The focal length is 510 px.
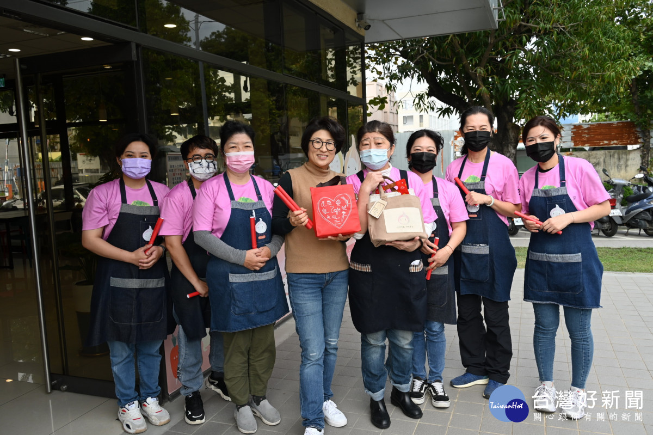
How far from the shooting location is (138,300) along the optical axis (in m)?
3.14

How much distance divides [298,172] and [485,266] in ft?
4.66

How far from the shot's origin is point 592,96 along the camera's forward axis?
10555 mm

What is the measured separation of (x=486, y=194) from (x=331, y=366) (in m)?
1.51

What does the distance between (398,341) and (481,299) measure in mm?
836

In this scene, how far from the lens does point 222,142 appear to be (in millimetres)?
3059

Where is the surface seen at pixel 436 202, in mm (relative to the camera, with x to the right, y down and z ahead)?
(716, -95, 3301)

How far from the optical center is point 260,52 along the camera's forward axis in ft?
16.2

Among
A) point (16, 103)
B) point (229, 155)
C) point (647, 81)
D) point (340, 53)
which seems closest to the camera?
point (229, 155)

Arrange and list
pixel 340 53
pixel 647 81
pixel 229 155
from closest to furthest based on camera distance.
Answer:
1. pixel 229 155
2. pixel 340 53
3. pixel 647 81

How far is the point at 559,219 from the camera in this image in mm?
3066

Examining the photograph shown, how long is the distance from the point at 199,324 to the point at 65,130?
181cm

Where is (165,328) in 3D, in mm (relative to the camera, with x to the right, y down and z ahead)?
(-1023, 706, 3234)

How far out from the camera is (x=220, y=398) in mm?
3688

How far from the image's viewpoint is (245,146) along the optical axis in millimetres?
3025

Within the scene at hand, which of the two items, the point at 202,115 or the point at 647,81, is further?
the point at 647,81

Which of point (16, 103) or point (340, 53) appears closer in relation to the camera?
point (16, 103)

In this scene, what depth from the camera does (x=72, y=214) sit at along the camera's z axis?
384cm

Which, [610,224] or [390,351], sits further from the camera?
[610,224]

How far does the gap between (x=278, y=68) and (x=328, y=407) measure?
3.43m

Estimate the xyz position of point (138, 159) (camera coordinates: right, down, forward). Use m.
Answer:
(-1.14, -0.35, 3.08)

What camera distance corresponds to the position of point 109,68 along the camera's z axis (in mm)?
3416

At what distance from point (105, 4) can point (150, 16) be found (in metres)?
0.38
